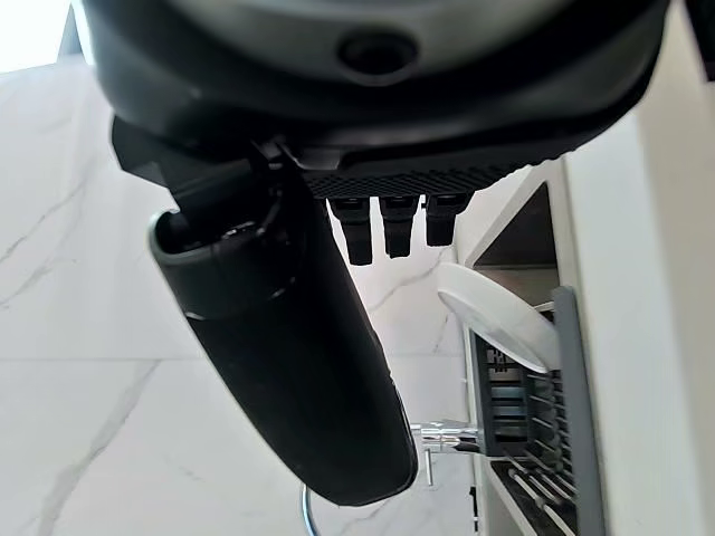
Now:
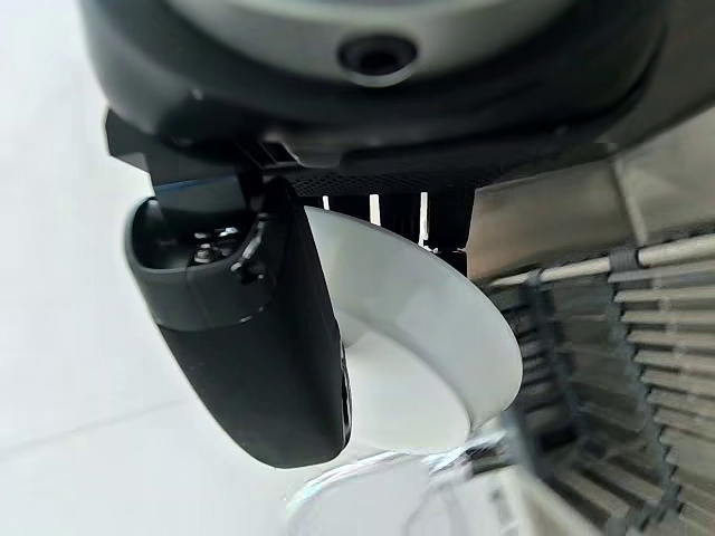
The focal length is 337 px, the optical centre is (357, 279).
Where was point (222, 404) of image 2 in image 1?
on the gripper
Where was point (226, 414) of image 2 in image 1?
on the gripper
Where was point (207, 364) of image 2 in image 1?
on the gripper
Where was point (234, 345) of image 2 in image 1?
on the gripper
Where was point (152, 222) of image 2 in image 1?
on the gripper
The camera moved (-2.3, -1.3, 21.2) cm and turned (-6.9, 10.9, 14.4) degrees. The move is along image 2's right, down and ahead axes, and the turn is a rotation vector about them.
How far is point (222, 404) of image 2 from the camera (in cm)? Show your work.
Same point in image 1: it moves with the camera, so can't triangulate
Depth ≈ 7.0 cm
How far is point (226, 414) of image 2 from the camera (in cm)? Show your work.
Same point in image 1: it moves with the camera, so can't triangulate
Depth ≈ 7.2 cm
